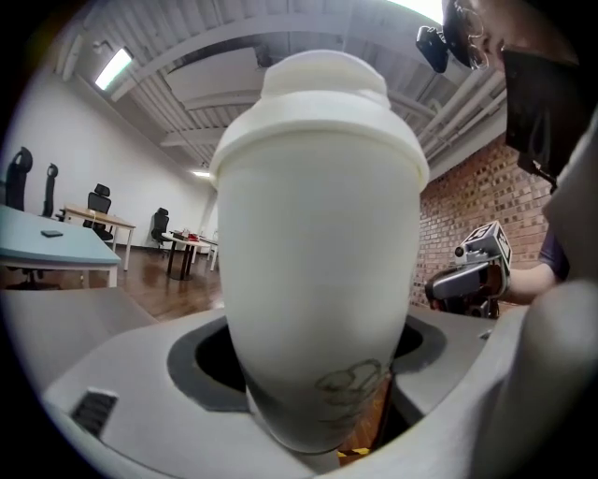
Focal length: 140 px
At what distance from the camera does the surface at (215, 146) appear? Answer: It's roughly 8.6 feet from the lens.
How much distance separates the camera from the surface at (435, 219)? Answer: The camera is 4.4 feet from the surface at (435, 219).
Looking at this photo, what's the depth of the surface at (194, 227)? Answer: Depth: 13.8 feet.
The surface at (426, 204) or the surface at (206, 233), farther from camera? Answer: The surface at (206, 233) sits farther back.
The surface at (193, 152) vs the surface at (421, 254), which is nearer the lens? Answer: The surface at (421, 254) is in front.
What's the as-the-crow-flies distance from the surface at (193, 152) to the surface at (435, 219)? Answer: About 17.4 feet, straight-line.
